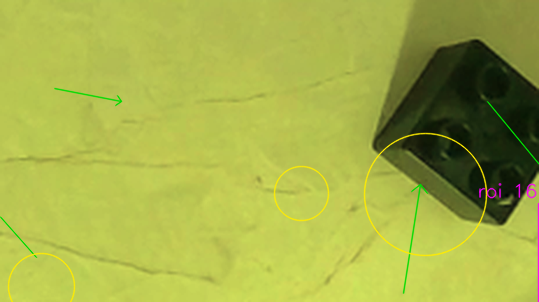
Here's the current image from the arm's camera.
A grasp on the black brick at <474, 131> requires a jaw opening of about 4 cm.
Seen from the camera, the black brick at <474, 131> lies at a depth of 21 cm.
